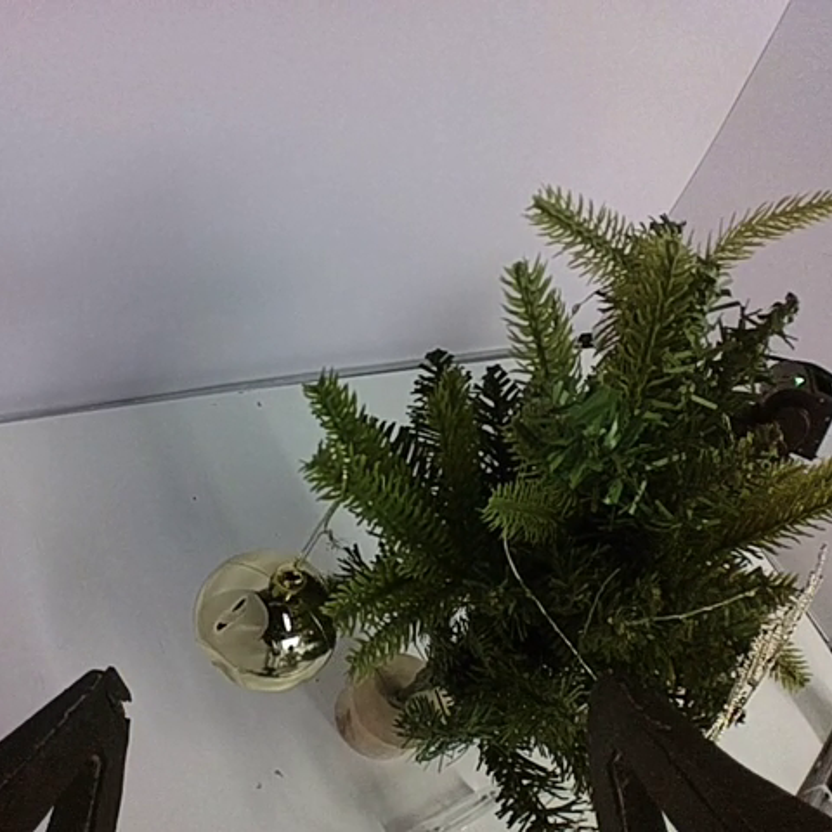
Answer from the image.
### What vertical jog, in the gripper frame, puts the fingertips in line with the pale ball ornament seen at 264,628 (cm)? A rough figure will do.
down by 7 centimetres

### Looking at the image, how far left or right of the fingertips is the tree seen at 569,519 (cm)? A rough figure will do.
right by 7 centimetres

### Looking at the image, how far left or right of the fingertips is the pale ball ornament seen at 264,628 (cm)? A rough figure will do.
left by 4 centimetres

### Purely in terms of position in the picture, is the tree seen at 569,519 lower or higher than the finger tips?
higher

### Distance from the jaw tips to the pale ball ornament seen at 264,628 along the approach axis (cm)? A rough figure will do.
9 centimetres

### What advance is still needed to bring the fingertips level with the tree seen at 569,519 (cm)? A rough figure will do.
9 centimetres

